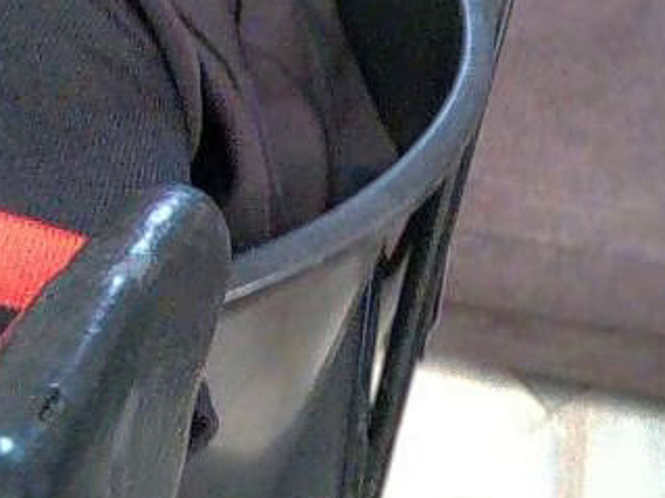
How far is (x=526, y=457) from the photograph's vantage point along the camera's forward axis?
94.8cm

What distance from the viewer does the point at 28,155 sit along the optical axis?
0.401 feet

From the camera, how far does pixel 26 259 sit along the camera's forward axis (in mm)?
113

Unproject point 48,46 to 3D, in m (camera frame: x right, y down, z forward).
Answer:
(-0.043, -0.031, 0.126)

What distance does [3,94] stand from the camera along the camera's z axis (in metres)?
0.121

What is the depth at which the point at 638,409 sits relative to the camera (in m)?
1.009

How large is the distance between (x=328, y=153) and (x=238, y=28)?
0.185 ft

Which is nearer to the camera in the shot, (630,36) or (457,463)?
(630,36)

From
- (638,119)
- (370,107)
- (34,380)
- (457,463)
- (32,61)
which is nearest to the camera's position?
(34,380)

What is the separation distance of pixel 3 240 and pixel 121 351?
53 millimetres

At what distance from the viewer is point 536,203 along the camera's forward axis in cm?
67.1

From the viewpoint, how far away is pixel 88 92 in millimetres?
131

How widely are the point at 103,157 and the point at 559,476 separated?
0.896 meters

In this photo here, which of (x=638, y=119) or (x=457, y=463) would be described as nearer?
(x=638, y=119)

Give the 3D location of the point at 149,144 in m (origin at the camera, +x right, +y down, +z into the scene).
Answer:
(-0.031, -0.018, 0.141)

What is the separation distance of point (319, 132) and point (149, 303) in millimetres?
219

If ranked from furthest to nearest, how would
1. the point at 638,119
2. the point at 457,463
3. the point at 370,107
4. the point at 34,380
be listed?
the point at 457,463, the point at 638,119, the point at 370,107, the point at 34,380

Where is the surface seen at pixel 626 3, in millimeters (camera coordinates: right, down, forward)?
(270, -224, 738)

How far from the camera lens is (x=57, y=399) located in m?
0.063

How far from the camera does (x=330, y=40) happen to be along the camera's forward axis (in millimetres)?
342

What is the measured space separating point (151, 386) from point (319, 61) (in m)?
0.264

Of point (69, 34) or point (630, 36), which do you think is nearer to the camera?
point (69, 34)
